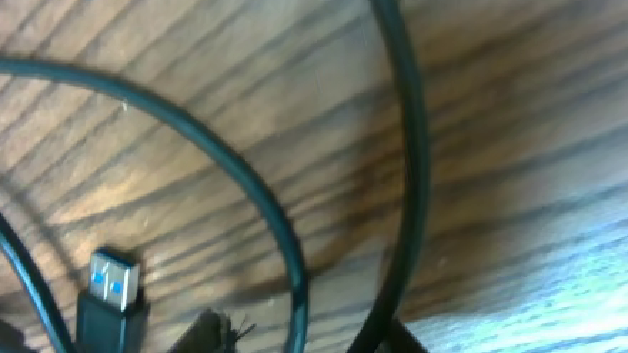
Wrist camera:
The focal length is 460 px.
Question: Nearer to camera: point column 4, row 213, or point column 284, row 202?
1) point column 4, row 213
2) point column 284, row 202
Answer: 2

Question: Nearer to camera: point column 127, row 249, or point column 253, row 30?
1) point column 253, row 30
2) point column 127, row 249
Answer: 1

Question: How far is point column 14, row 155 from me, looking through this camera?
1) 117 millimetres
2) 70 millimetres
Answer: 1

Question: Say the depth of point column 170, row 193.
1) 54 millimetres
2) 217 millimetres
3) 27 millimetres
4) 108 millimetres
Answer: 4

